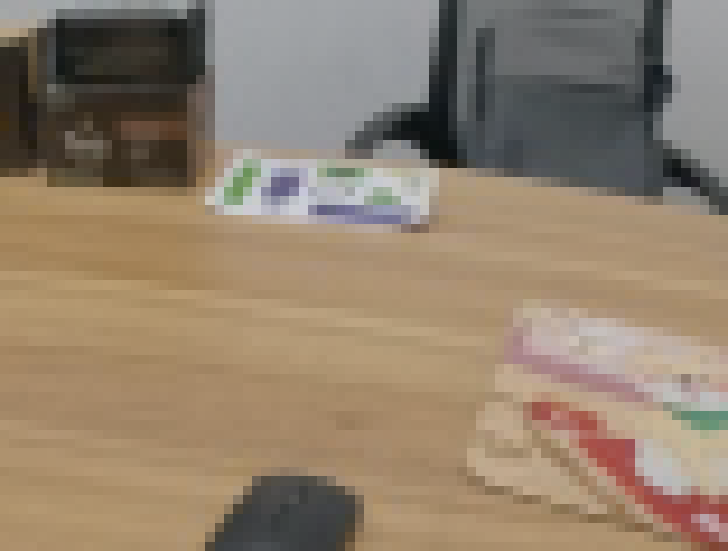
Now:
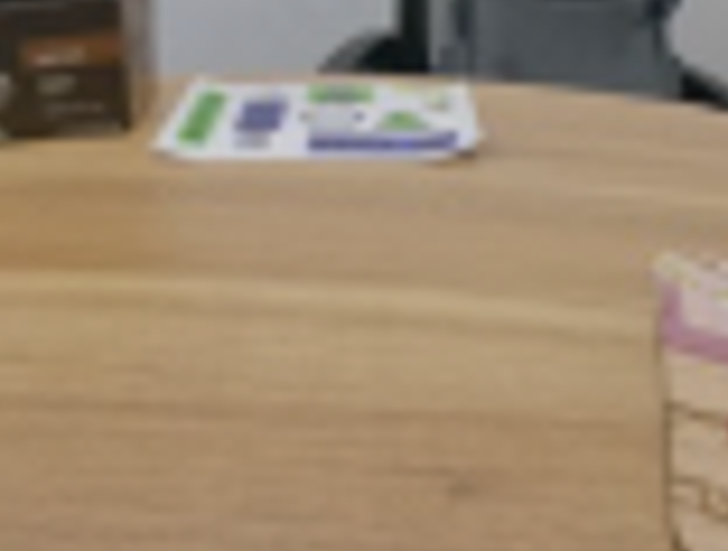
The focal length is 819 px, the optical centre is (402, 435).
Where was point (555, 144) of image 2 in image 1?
[487, 222]
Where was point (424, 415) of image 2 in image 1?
[337, 383]
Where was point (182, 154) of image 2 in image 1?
[223, 210]
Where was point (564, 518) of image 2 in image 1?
[401, 443]
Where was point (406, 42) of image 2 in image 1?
[433, 116]
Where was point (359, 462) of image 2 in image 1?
[293, 403]
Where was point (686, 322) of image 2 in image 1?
[525, 346]
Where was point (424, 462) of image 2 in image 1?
[329, 407]
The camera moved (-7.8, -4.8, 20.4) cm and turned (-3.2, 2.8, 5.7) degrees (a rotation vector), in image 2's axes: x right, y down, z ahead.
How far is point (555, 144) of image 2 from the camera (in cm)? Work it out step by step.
Match in image 1: (487, 222)
Lens distortion: too large to triangulate
Depth by eye ≈ 49.3 cm
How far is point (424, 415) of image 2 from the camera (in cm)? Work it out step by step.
Match in image 1: (337, 383)
Lens distortion: small
With the camera's turn undone = (337, 383) rotated by (3.2, -2.8, -5.7) degrees = (289, 345)
Shift in x = 289 − 424 = -135 px
Pixels from centre = 289 − 402 = -113 px
Depth = (focal length × move right − pixels from centre × move ahead) ÷ shift = (819 × (-7.8) − (-113) × 20.4) ÷ (-135) = (-6388.2 − (-2305.2)) ÷ (-135) = -4083 ÷ (-135) = 30.2 cm
